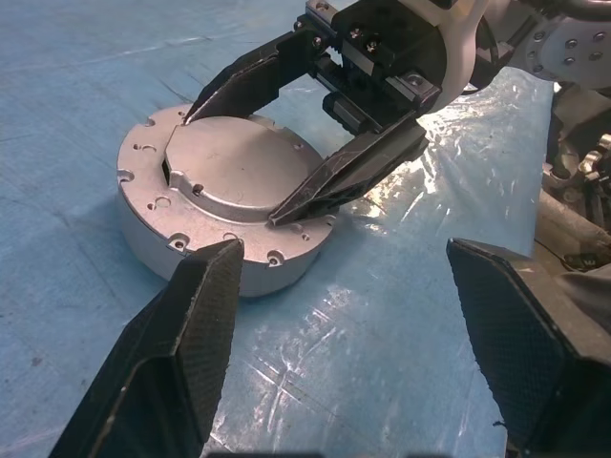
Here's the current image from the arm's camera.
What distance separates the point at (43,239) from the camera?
I'd say 0.150 m.
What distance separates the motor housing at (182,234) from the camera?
I'd say 0.132 m.
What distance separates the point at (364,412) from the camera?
I'd say 0.152 m.
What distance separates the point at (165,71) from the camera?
I'd say 0.260 m.
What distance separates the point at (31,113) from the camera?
I'd say 0.194 m.
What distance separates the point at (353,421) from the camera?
I'd say 0.148 m.
